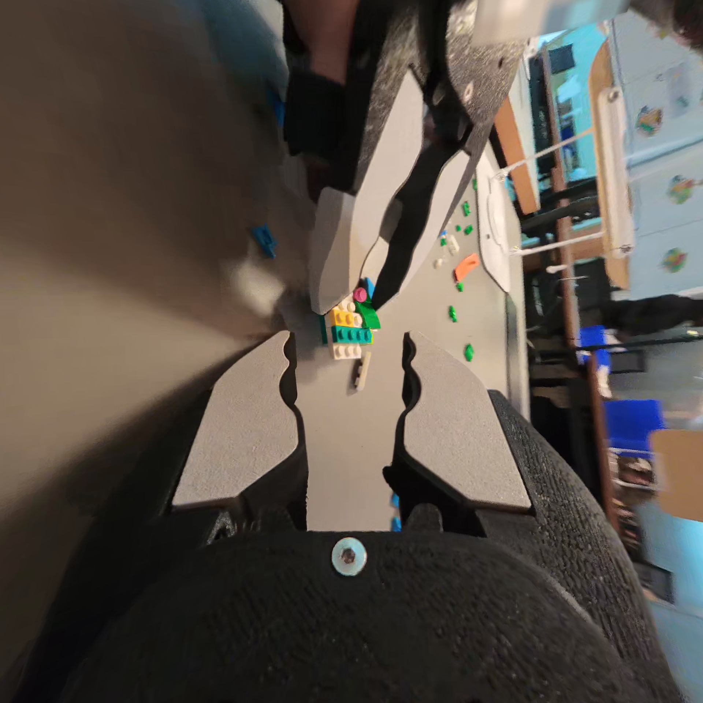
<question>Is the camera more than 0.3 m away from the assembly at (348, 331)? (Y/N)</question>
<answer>N.</answer>
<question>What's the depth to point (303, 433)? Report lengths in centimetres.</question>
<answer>Point (303, 433) has a depth from the camera of 7.7 cm.</answer>
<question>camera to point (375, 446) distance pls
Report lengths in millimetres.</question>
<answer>The distance between the lens and point (375, 446) is 198 mm.</answer>
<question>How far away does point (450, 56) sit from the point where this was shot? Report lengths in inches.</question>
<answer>From the viewpoint of this photo, point (450, 56) is 3.9 in away.</answer>
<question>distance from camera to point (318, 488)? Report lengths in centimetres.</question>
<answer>Point (318, 488) sits 15.5 cm from the camera.</answer>
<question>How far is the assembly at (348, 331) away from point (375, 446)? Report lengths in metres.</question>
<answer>The distance separating the assembly at (348, 331) and point (375, 446) is roughly 0.091 m.</answer>
